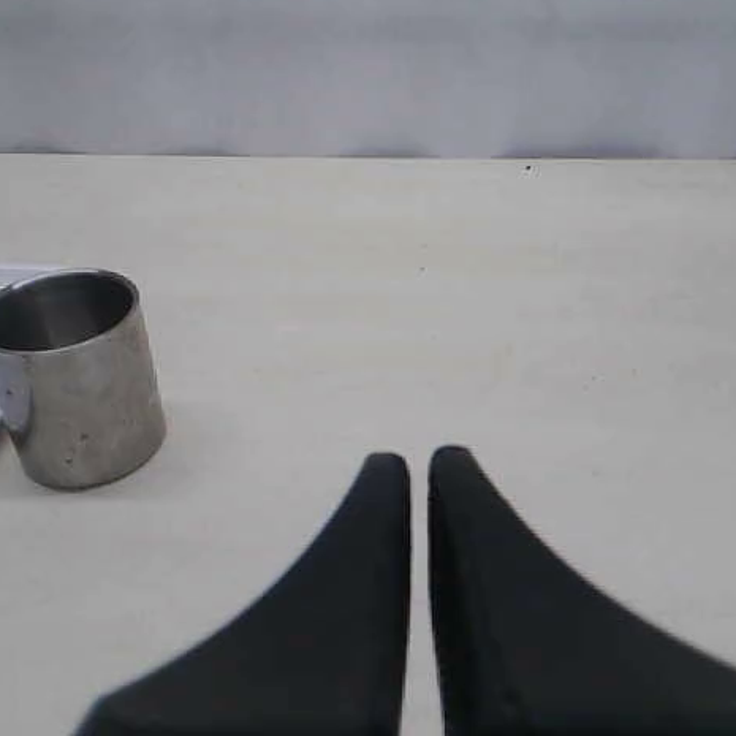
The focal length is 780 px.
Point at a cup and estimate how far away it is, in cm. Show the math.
Position in the image: (102, 420)
Endpoints: (43, 274), (108, 482)
Size in pixels = √((108 − 43)² + (482 − 274)²) = 218 px
Physical size ≈ 10.7 cm
Depth = focal length × physical size / size in pixels = 780 × 10.7 / 218 = 38.3 cm
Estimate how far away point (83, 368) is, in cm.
34.5
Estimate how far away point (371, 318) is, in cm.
50.2
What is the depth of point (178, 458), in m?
0.397
